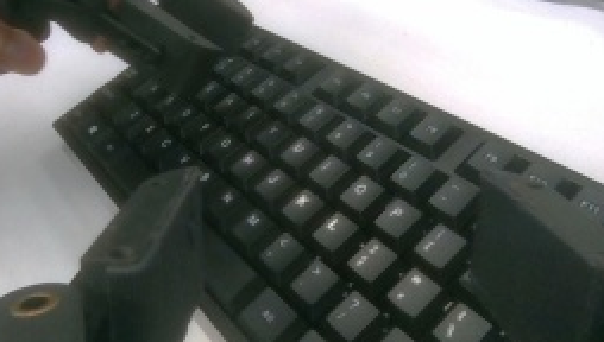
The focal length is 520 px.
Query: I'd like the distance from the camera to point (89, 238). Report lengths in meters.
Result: Estimated at 0.255 meters.
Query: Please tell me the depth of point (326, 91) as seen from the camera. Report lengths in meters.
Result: I'd say 0.246 meters.
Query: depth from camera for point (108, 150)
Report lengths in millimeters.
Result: Maybe 267 millimeters.
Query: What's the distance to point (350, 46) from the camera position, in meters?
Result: Somewhere near 0.304 meters.
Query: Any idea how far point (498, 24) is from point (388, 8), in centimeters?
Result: I get 6.8 centimeters.
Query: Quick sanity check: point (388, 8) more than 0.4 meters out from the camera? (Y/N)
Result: N
